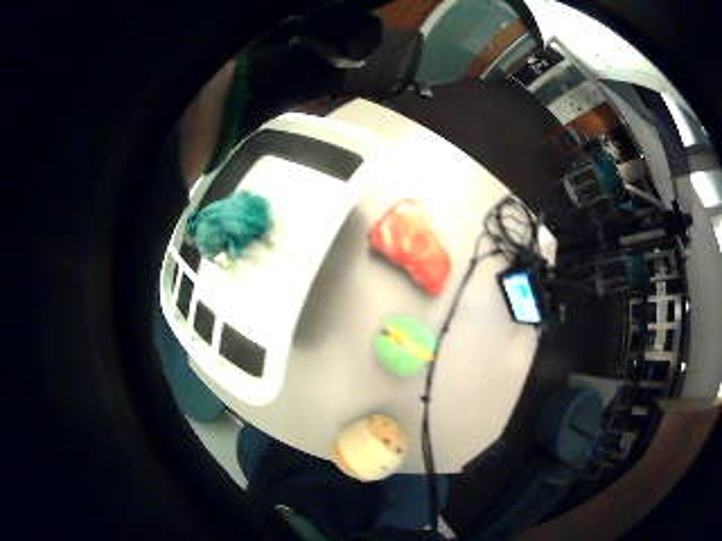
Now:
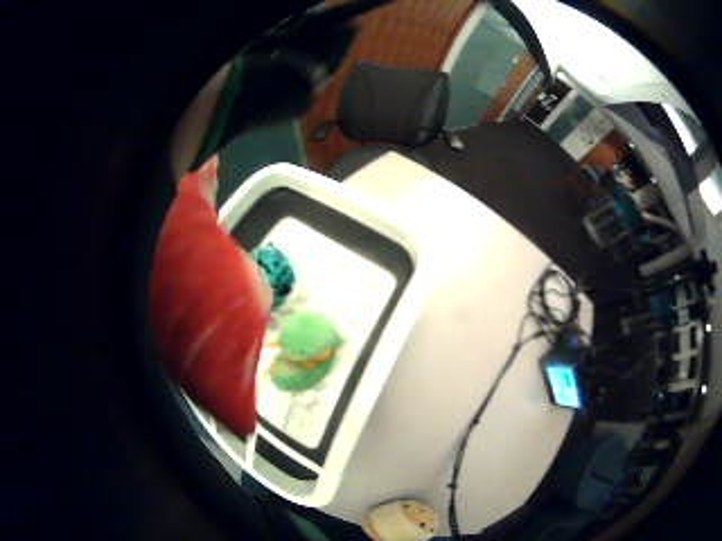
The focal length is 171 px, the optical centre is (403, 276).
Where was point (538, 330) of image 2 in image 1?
[495, 248]
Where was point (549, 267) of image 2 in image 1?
[508, 196]
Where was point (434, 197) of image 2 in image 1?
[386, 134]
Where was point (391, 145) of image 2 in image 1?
[359, 97]
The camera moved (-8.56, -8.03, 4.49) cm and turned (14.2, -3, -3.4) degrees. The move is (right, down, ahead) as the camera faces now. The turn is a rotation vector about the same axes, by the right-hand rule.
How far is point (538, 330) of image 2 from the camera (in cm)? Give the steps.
Match in image 1: (495, 248)
Lens distortion: too large to triangulate
Estimated depth ≈ 30.7 cm
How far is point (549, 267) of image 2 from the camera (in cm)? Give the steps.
Match in image 1: (508, 196)
Lens distortion: too large to triangulate
Estimated depth ≈ 37.2 cm
